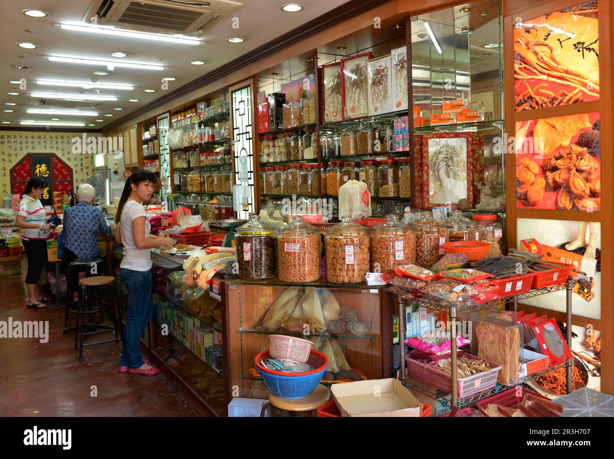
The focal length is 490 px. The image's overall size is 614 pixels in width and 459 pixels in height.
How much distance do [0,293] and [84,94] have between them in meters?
3.47

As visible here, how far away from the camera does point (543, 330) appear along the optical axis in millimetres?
2680

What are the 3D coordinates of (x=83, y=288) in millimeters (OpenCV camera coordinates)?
(-2072, 549, 4555)

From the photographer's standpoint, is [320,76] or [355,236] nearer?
[355,236]

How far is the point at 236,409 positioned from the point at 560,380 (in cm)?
199

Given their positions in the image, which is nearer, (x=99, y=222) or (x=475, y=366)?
(x=475, y=366)

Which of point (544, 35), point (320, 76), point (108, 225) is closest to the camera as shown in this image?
point (544, 35)

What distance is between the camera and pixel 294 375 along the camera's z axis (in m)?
2.13

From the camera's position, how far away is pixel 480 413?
7.18 feet

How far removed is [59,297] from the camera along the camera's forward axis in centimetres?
652

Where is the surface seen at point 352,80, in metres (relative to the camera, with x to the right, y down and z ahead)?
(0.42, -1.38, 4.57)

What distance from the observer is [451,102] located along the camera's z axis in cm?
363

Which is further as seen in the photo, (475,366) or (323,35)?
(323,35)

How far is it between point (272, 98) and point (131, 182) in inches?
98.5

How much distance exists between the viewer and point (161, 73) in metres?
6.77

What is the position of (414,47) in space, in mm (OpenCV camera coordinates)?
(846, -1427, 3854)

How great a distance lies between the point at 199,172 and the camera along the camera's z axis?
7984mm

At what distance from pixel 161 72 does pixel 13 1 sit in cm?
269

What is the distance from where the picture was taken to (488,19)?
357cm

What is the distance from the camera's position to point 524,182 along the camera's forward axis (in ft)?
10.5

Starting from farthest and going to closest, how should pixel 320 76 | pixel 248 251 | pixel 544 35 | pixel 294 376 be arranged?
pixel 320 76
pixel 544 35
pixel 248 251
pixel 294 376

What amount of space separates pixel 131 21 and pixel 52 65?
263 centimetres

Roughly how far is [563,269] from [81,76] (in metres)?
6.72
